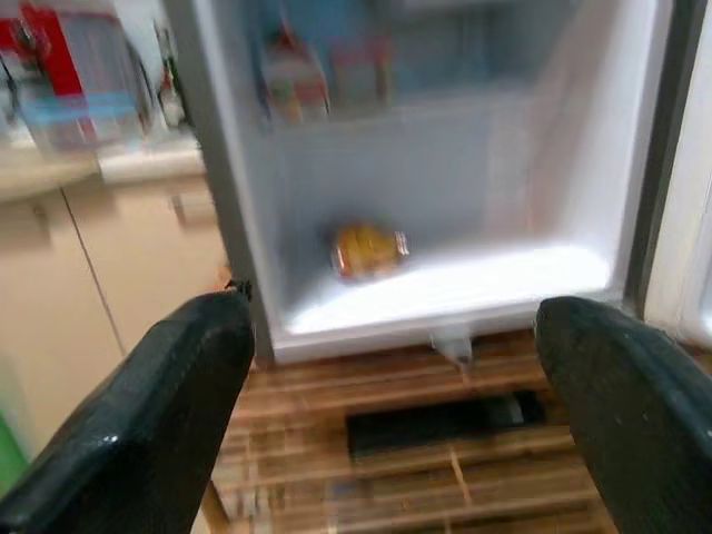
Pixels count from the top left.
What distance is the spot at pixel (266, 204) from the camera at?
46.7 cm

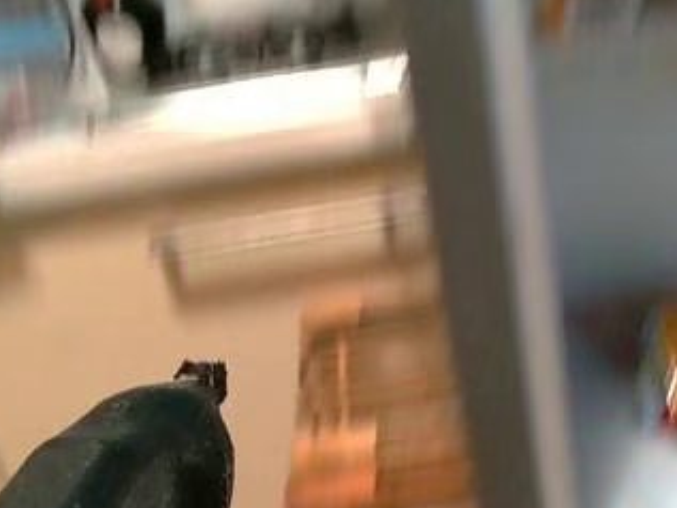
What distance is the spot at pixel (402, 3) from the camera at?
22.8 cm

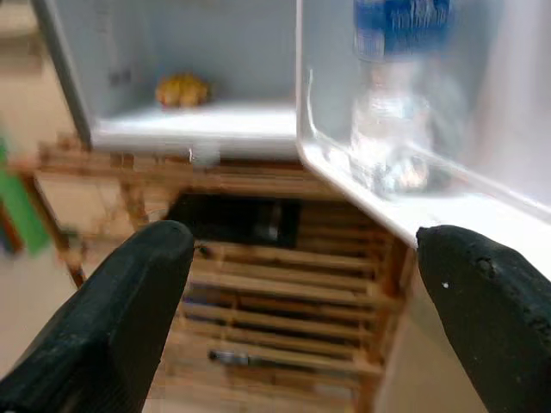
What distance is the spot at pixel (249, 367) from the camera at?
89.2 cm

